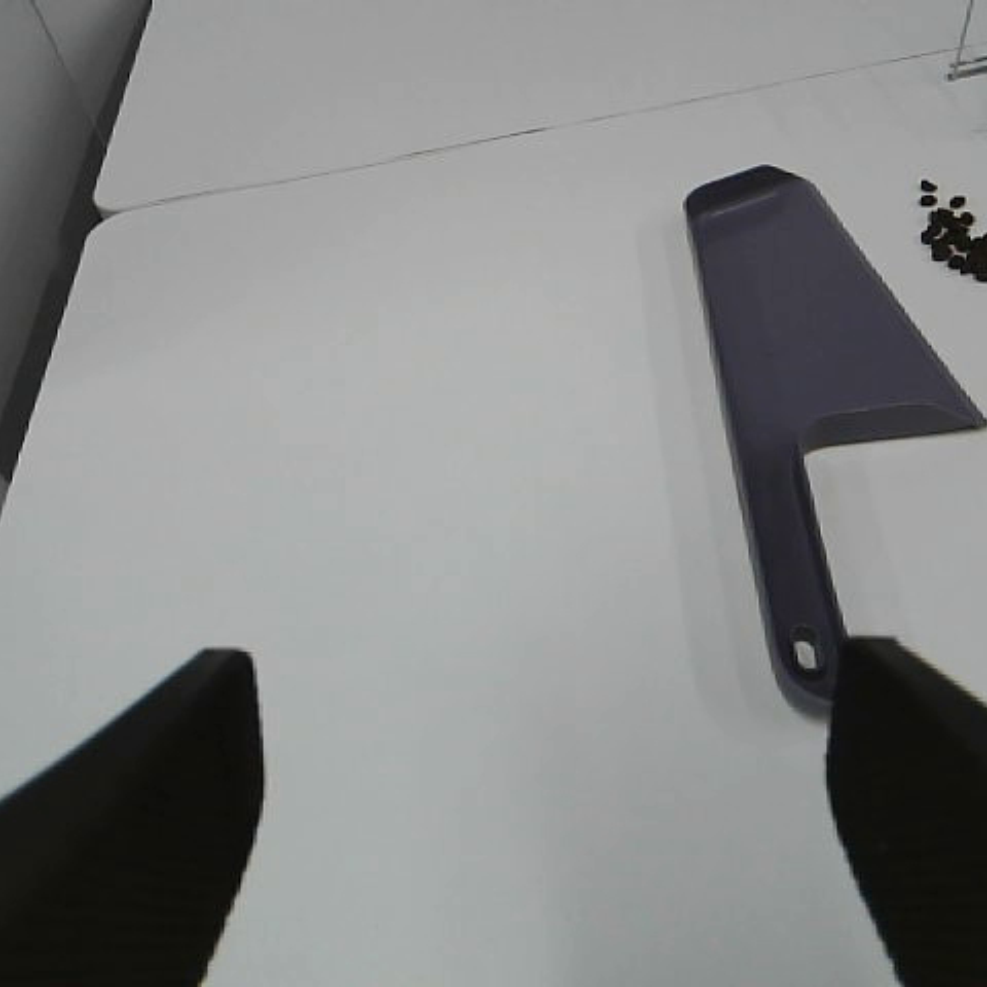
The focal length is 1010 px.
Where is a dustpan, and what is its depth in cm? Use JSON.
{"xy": [823, 369], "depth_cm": 49.2}
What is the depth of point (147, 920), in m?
0.09
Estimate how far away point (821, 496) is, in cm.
44.3
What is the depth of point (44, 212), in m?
0.77
